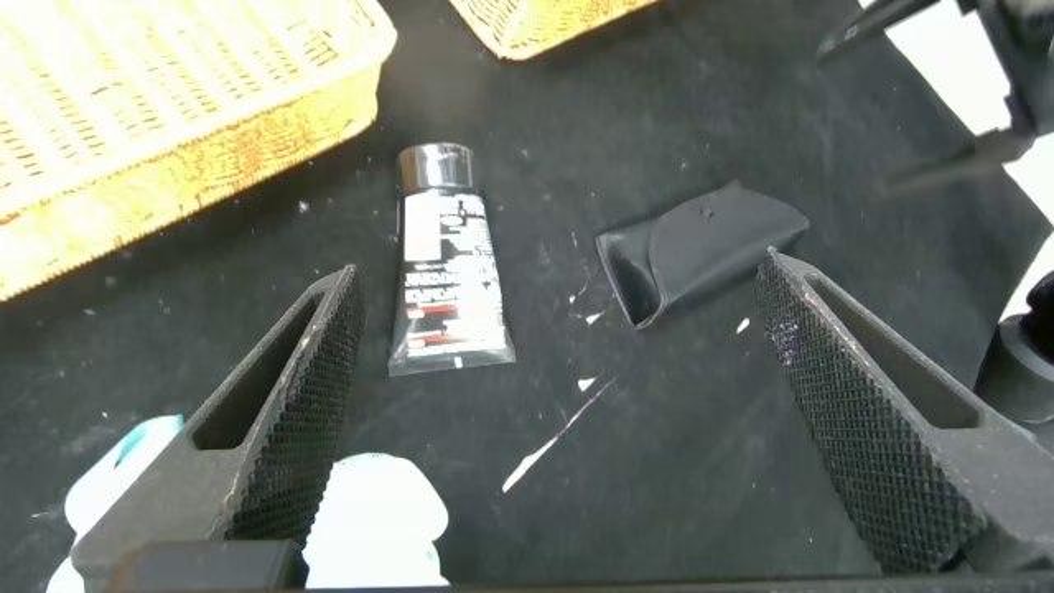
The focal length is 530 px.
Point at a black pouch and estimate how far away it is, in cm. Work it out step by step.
Pixel: (676, 256)
Opposite edges: (684, 204), (725, 286)
Size in pixels = √((725 - 684)² + (286 - 204)²) = 92 px
Real size ≈ 6.8 cm
Distance = focal length · real size / size in pixels = 530 · 6.8 / 92 = 39.2 cm
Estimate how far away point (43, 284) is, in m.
0.25
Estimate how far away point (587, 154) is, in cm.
40.4
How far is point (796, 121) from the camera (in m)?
0.51
